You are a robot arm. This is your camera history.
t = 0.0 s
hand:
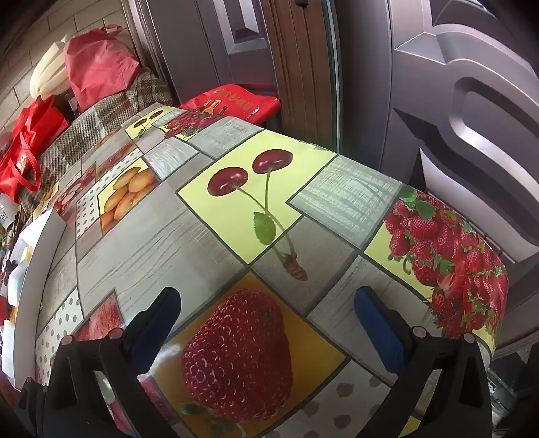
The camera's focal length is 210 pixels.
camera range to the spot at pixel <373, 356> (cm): 9
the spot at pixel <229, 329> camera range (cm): 11
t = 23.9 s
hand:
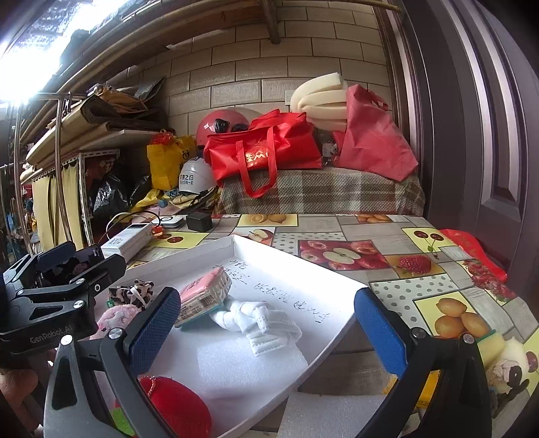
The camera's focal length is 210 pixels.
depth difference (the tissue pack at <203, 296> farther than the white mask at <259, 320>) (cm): 3
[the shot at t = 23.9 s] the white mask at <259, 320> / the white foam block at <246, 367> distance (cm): 5
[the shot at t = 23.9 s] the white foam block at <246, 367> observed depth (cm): 15
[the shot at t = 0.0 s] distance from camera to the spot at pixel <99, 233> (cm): 19
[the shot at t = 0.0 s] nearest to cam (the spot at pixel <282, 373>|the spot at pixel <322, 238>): spot at pixel <282, 373>
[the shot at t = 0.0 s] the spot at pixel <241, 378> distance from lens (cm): 9
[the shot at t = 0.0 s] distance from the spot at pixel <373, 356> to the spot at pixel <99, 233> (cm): 29
